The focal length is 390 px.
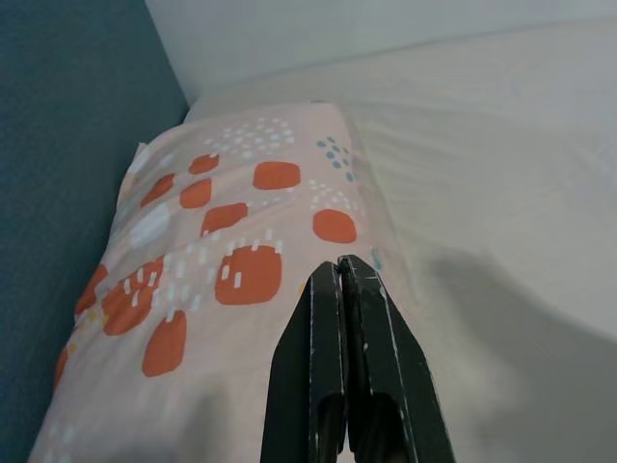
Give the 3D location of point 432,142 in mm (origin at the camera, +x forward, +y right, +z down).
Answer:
(664, 200, -145)

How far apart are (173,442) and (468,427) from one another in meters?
0.260

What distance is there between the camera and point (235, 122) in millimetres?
614

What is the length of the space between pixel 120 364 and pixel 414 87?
703mm

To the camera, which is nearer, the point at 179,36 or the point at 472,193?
the point at 472,193

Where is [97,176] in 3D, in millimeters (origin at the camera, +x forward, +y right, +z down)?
(551, -299, -74)

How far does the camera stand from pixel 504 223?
1.694ft

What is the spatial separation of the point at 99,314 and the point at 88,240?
6.34 inches

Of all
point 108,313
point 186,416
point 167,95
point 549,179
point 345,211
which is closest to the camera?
point 186,416

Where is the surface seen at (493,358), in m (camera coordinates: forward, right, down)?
(0.403, 0.184, 0.131)

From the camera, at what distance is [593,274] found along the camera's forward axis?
0.442m

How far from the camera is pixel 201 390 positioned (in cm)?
31.7

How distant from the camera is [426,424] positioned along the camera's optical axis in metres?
0.062

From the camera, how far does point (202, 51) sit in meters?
0.876

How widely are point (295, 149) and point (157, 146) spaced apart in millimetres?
238

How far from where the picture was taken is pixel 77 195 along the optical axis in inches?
19.83

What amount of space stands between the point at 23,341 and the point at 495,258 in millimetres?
526

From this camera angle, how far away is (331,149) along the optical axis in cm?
55.7

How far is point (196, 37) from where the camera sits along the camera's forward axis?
854 millimetres

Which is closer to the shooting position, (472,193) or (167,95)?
(472,193)

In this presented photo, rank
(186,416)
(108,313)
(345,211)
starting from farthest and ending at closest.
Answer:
1. (345,211)
2. (108,313)
3. (186,416)

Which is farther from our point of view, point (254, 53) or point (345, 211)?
point (254, 53)

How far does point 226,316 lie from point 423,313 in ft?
0.747
